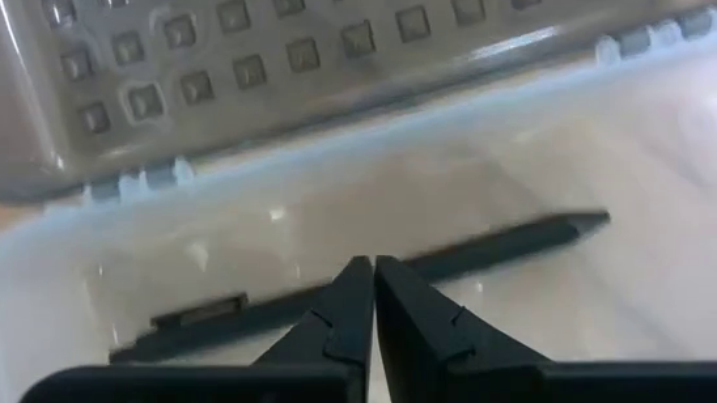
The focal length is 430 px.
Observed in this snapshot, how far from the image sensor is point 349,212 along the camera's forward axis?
13.5 cm

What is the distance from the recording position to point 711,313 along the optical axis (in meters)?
0.134

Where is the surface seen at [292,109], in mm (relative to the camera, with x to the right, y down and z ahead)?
(-21, -29, 136)

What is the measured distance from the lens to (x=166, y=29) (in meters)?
0.135

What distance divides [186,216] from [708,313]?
166mm

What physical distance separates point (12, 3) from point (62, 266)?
3.42 inches

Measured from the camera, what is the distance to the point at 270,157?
13.6cm

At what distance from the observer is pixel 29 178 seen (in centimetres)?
13.4

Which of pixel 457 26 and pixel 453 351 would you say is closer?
pixel 453 351

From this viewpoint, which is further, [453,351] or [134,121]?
[134,121]

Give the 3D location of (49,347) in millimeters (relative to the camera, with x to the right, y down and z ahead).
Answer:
(-106, 50, 139)

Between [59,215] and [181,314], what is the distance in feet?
0.173

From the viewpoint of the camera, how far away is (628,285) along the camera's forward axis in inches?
5.28

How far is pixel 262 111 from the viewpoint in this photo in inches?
5.35

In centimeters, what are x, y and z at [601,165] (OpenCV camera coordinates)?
(7.6, -1.1, 13.6)

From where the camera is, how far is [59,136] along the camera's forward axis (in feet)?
0.442

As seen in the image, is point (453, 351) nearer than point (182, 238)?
Yes

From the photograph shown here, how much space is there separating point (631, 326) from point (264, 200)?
0.121m

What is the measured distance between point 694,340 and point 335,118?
130 mm

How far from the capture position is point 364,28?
13.7cm

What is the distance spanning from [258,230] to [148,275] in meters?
0.040
